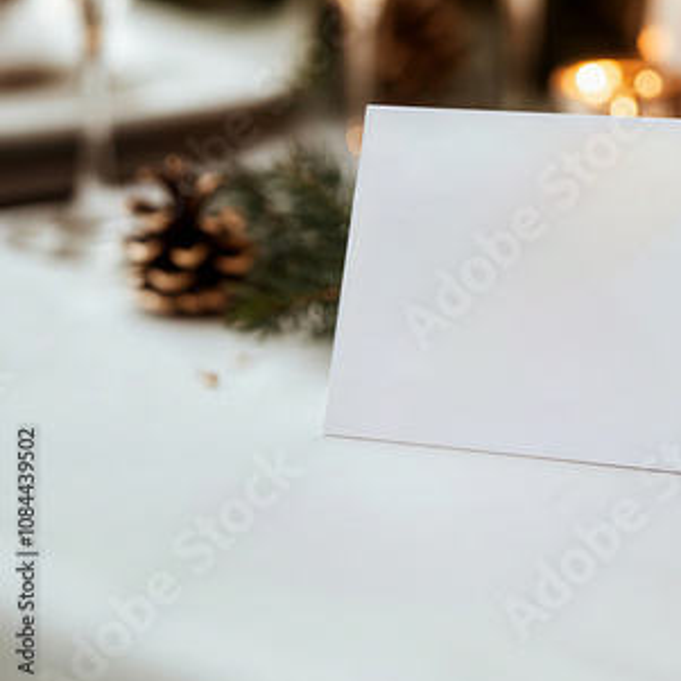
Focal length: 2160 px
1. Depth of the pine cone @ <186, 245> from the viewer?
26.2 in
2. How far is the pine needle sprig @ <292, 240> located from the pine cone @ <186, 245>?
1.4 in
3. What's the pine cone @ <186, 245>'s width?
1.5 in
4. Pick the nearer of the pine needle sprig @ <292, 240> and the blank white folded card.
the blank white folded card
